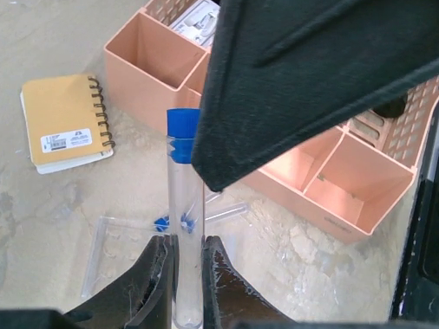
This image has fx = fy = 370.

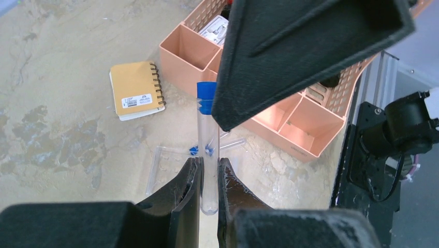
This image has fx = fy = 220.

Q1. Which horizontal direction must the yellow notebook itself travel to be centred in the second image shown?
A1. right

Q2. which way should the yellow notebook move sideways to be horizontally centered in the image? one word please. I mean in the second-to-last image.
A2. right

